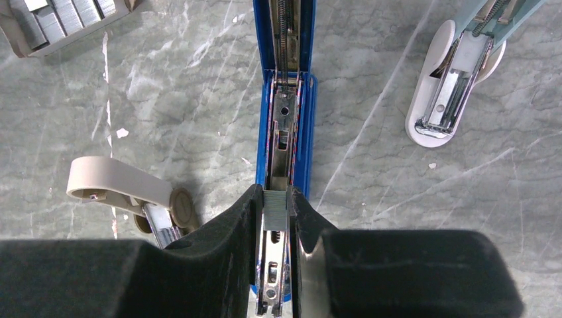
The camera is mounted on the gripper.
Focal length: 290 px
**Question:** Let me know the depth of the staples at (275, 211). Give it in centimetres.
**Answer:** 15.6

**Question:** Distance from camera: which is greater, pixel (360, 131) or the beige stapler at (125, 189)?
**Answer:** pixel (360, 131)

**Question:** Does the gap between the lens and the blue stapler at (307, 118) exceed 8 cm? Yes or no?
**Answer:** yes

**Question:** hey which is further back, pixel (231, 248) or pixel (529, 89)
**Answer:** pixel (529, 89)

**Question:** Let me know the depth of pixel (542, 269). Give it in centimetres.
**Answer:** 18.2

**Question:** Pixel (112, 182) vs pixel (412, 148): is the first one nearer the camera? Yes or no?
**Answer:** yes

**Question:** Say the depth of pixel (321, 201). Give it in centimetres.
**Answer:** 18.8

